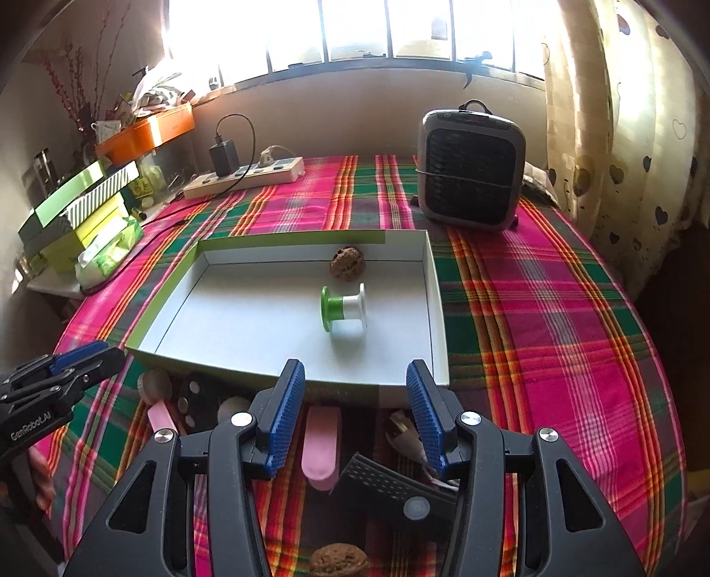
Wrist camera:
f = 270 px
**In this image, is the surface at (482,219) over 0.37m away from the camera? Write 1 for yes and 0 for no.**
0

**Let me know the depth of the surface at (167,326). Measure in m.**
~0.215m

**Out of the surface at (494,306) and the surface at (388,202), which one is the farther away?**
the surface at (388,202)

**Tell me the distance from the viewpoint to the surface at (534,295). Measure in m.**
~0.210m

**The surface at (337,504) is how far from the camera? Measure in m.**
~0.119m

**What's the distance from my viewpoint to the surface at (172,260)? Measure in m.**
~0.304m

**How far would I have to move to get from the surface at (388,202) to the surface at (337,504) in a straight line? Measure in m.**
~0.331m

